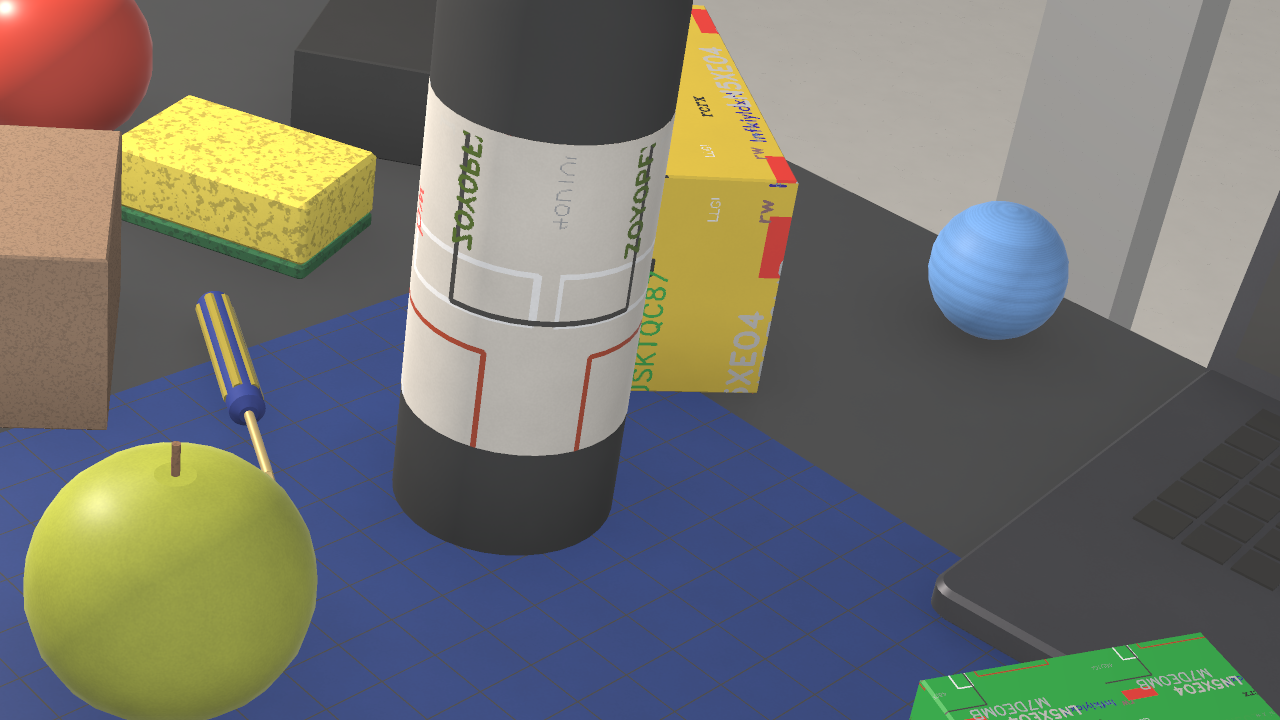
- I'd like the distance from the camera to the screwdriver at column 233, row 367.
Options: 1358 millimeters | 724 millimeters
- 724 millimeters
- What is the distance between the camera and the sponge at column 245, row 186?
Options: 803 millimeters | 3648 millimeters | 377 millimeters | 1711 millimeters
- 803 millimeters
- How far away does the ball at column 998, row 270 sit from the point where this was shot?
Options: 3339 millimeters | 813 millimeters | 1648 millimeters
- 813 millimeters
